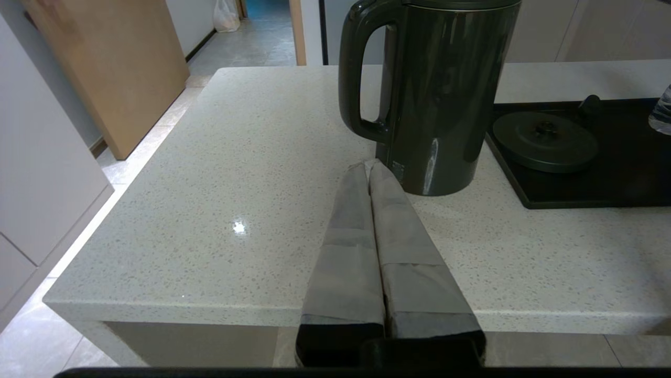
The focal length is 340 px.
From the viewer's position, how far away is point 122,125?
222.7 cm

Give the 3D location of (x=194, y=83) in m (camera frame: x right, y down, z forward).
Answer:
(-1.378, -1.093, 3.338)

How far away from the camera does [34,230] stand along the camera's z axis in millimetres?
1555

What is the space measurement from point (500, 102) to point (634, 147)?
220 millimetres

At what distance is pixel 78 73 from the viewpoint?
184.8cm

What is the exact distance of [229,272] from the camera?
382 millimetres

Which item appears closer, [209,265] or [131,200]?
[209,265]

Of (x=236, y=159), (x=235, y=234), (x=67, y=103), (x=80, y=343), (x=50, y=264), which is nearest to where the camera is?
(x=235, y=234)

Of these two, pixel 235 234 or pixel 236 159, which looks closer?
pixel 235 234

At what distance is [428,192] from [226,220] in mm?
268

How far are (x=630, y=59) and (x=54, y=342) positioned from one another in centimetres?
267.1

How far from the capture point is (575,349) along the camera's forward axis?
1098mm

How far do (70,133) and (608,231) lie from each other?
7.024 ft

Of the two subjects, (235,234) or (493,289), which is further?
(235,234)

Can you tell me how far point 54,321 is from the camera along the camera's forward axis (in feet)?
4.658

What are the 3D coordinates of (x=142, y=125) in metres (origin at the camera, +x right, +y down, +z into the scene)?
(-1.394, -0.503, 2.458)

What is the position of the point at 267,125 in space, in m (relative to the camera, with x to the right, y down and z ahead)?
(-0.123, -0.125, 0.615)

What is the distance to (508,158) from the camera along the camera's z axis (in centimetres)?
50.1

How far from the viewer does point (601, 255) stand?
37.2 cm

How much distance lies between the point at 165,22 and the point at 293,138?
288.2 cm

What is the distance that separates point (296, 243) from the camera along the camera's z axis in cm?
40.8

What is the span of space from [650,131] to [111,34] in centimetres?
262.8

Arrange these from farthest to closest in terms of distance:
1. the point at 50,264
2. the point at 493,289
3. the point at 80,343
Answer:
1. the point at 50,264
2. the point at 80,343
3. the point at 493,289
